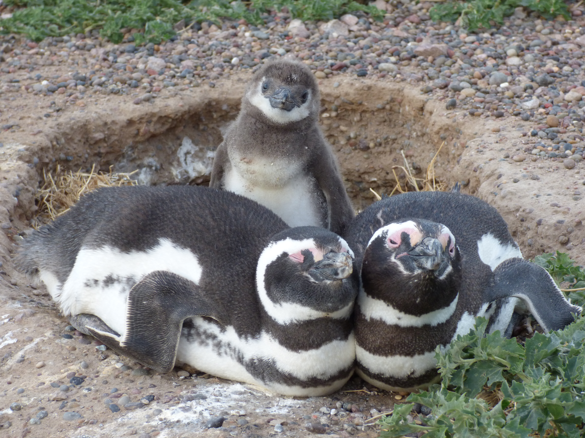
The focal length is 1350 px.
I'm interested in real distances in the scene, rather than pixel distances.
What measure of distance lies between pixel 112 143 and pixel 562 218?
4.39 meters

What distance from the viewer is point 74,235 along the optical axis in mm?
7383

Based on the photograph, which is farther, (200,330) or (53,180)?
(53,180)

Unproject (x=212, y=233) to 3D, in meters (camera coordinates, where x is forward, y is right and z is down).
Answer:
(6.70, -0.39, 0.07)

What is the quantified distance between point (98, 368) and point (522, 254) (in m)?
3.11

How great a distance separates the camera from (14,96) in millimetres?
11375

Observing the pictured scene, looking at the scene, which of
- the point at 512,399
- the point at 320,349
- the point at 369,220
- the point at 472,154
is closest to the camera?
the point at 512,399

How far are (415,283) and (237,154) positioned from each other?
293 cm

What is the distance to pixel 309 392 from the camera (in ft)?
21.1

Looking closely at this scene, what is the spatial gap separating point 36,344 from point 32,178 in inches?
123

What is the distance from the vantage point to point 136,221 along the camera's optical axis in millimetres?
6867

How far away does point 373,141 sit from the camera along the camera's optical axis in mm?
12102

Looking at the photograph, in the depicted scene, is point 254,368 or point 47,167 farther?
point 47,167

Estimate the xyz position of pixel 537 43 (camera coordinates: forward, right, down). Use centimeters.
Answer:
(1178, 213, -153)

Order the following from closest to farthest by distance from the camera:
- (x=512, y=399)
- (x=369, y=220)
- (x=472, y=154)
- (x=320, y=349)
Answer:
1. (x=512, y=399)
2. (x=320, y=349)
3. (x=369, y=220)
4. (x=472, y=154)

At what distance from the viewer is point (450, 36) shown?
40.8ft

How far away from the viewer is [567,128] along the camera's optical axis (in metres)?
9.90

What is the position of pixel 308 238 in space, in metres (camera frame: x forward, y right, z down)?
(5.92, 0.07, 0.09)

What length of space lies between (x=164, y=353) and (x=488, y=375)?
1631 millimetres

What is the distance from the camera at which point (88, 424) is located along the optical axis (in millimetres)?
5801

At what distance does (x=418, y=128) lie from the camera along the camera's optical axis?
1155 cm

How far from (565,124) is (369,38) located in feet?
10.1

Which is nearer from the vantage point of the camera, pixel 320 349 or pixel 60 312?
pixel 320 349
